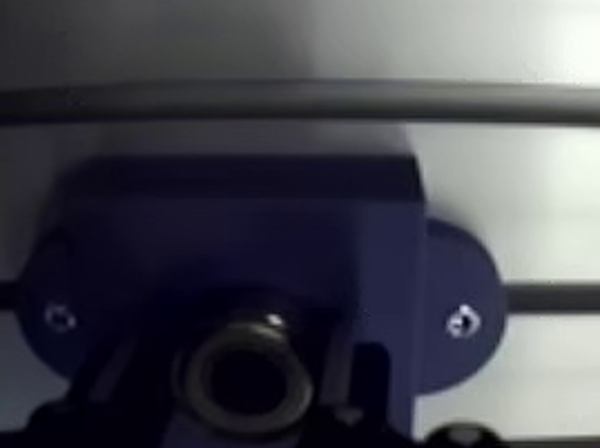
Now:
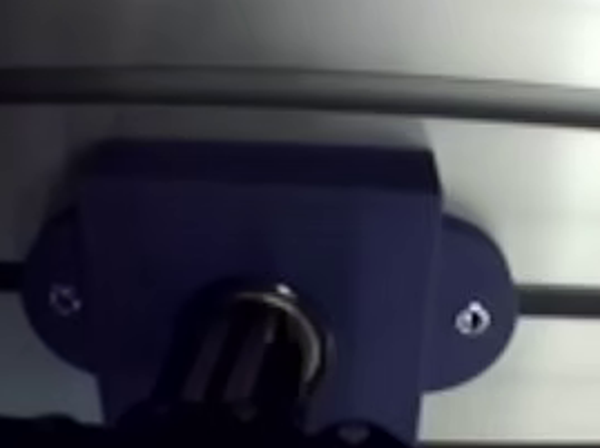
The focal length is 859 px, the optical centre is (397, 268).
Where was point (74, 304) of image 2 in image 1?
[69, 321]
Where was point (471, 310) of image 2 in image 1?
[461, 313]
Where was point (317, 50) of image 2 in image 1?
[300, 60]
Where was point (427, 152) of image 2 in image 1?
[410, 158]
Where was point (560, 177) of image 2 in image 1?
[545, 175]
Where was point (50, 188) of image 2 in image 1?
[42, 207]
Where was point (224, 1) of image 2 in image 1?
[205, 15]
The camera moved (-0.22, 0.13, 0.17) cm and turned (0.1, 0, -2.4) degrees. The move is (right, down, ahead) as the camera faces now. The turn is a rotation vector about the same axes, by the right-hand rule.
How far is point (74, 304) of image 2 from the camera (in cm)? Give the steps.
Match in image 1: (69, 321)
Lens distortion: too large to triangulate
Depth: about 19.3 cm
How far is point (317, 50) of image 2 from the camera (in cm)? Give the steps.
Match in image 1: (300, 60)
Lens distortion: too large to triangulate
Depth: about 17.7 cm
